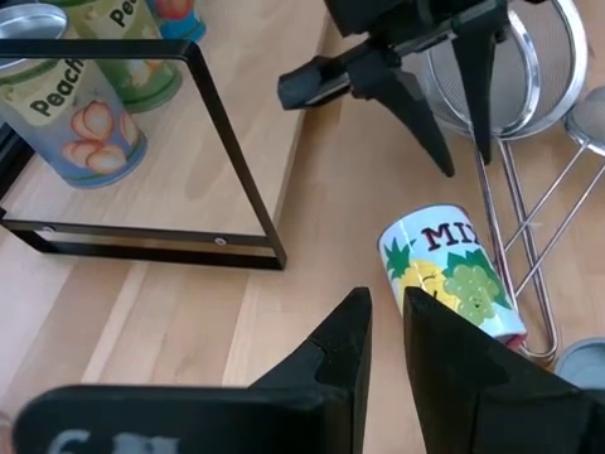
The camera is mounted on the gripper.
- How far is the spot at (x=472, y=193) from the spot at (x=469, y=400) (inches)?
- About 11.3 inches
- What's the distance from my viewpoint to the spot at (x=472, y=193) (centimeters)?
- About 31.7 centimeters
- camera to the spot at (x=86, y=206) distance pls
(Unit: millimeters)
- About 309 millimeters
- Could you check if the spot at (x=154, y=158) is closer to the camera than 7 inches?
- No
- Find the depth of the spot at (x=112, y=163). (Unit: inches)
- About 12.3 inches
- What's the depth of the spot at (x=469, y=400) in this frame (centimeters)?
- About 5.9 centimeters
